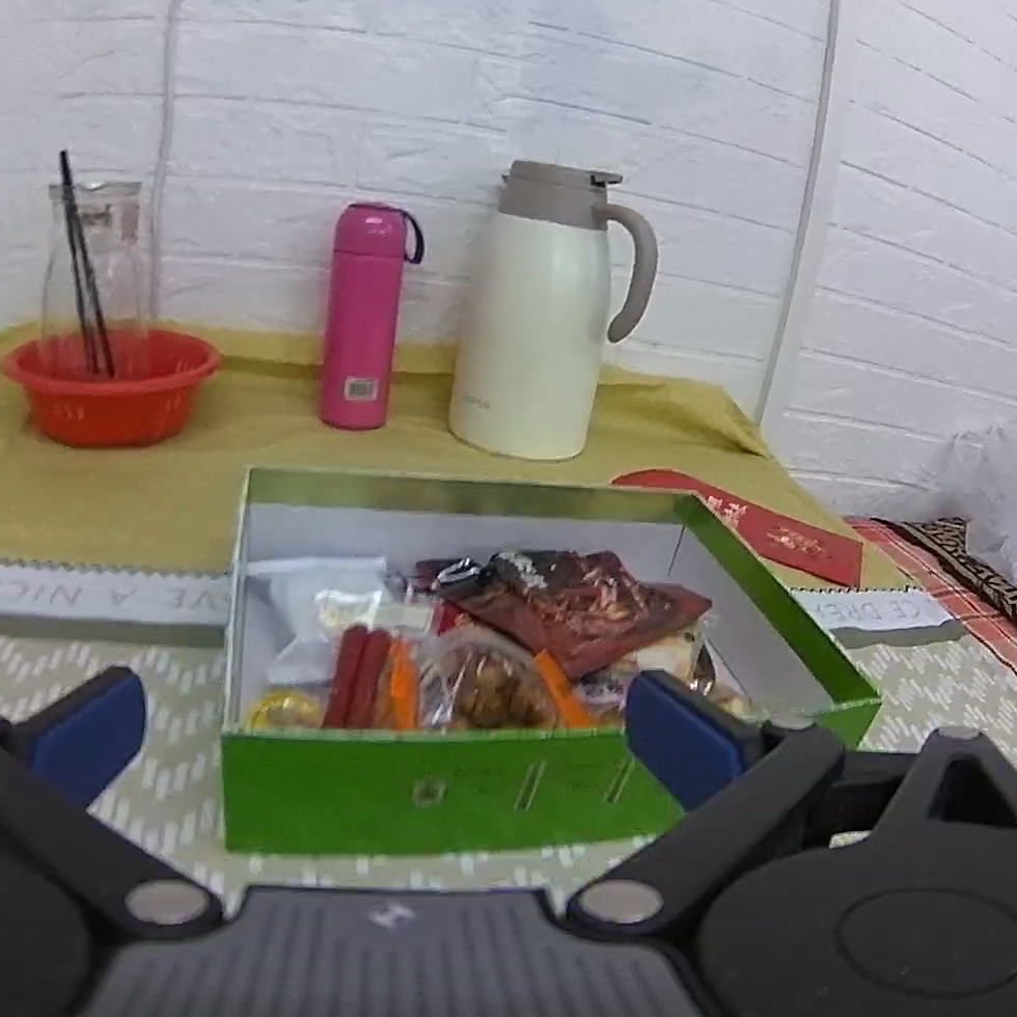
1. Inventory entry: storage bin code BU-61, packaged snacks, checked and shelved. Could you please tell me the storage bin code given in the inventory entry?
The storage bin code is BU-61.
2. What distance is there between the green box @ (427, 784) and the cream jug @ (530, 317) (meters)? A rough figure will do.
around 0.46 m
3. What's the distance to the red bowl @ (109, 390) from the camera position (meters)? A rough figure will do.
around 0.54 m
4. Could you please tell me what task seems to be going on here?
Handling packaged snacks in a box
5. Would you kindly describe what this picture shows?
A gripper is positioned in front of an open box of packaged food on a cloth-covered surface, with a flask, a large jug and a bowl holding a glass container behind it.
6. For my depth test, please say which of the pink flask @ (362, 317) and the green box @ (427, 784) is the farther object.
the pink flask
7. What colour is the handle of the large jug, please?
The handle of the large jug is greyish-brown.
